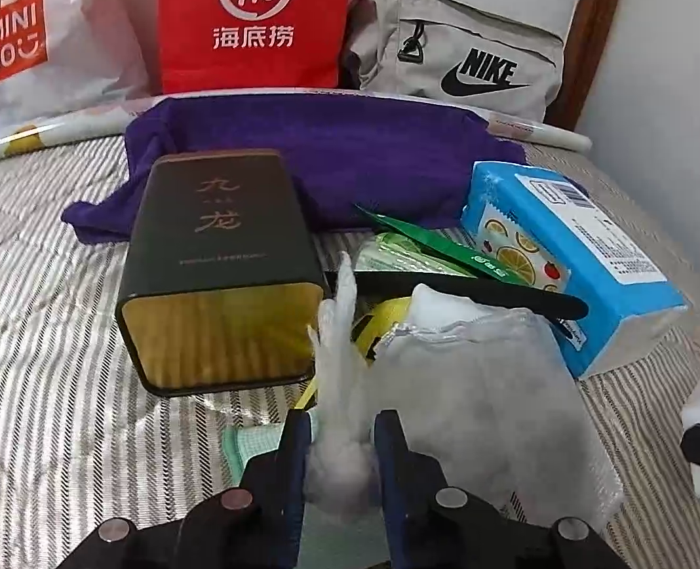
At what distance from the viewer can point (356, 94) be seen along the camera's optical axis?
429 millimetres

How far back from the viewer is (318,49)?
1.463 ft

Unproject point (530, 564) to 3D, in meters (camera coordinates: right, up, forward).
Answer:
(0.037, -0.054, 0.060)

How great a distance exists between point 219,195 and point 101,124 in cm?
30.2

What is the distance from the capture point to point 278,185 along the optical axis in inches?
7.53

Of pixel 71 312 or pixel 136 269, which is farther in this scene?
pixel 71 312

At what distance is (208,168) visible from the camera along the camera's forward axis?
197mm

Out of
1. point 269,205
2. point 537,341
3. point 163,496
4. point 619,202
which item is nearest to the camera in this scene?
point 163,496

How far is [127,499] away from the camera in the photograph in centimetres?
12.6

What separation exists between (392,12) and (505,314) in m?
0.473

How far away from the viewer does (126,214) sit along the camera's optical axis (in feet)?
0.730

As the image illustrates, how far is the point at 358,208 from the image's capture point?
0.254 metres

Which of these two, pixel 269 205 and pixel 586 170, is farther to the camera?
pixel 586 170

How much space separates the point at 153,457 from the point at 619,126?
83.9 cm

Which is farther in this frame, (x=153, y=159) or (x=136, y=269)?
(x=153, y=159)

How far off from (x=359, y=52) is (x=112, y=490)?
0.534 metres

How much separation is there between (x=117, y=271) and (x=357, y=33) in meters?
0.450

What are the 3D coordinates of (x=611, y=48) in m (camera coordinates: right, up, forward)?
(0.504, 0.470, 0.558)

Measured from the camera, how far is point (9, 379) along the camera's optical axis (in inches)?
5.88

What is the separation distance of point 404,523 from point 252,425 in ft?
0.350

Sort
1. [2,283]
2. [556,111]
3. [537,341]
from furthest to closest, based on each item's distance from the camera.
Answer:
[556,111], [2,283], [537,341]

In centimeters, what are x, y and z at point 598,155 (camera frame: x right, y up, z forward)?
(49.3, 26.8, 66.3)

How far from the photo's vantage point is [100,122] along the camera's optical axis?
348 mm
